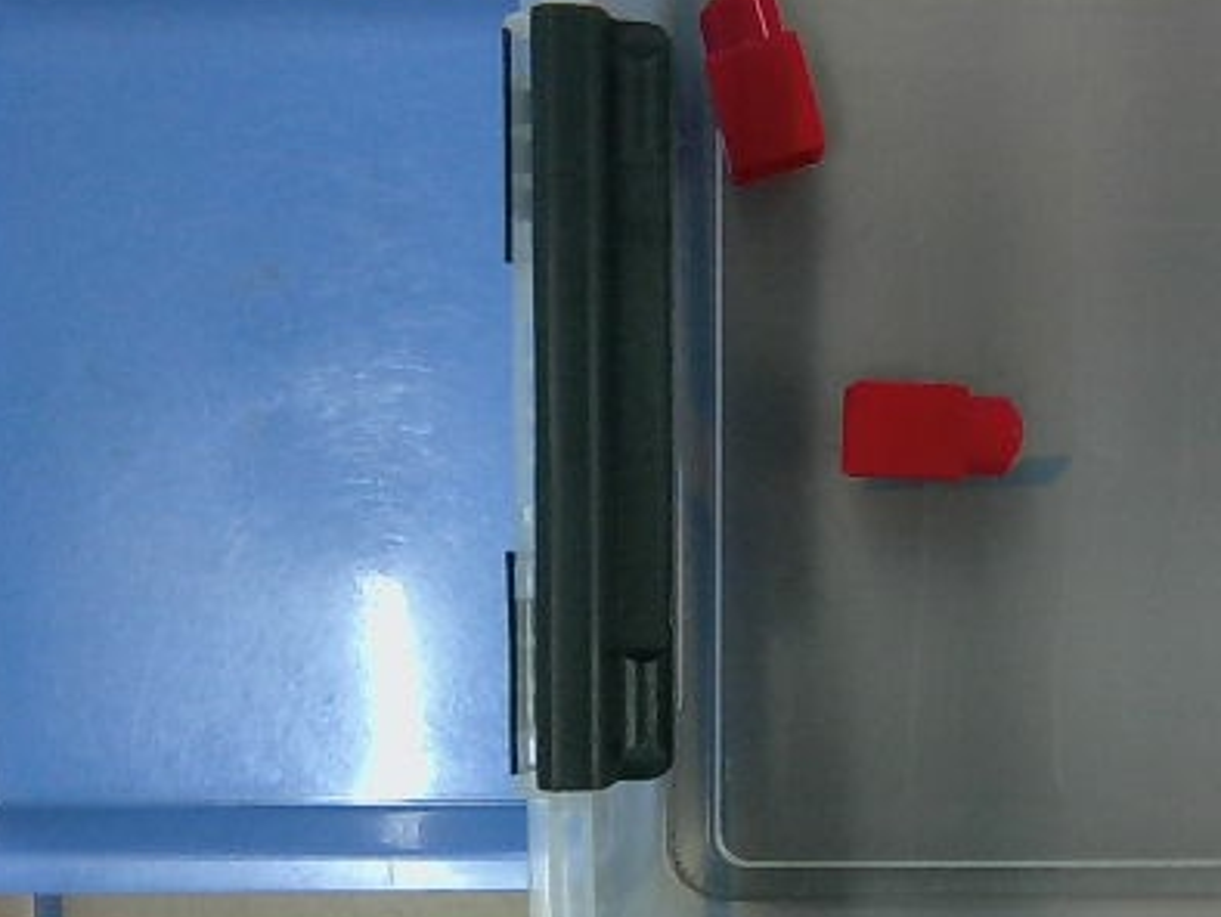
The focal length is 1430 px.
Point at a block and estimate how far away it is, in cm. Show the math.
Position in the image: (931, 429)
Edge pixels: (930, 482), (935, 383)
Apparent size = √((935 - 930)² + (482 - 383)²) = 99 px
True size ≈ 3.2 cm
Depth = focal length × true size / apparent size = 1430 × 3.2 / 99 = 46.2 cm
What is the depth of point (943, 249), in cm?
49.4
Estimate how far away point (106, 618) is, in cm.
49.9
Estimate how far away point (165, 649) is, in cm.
50.0
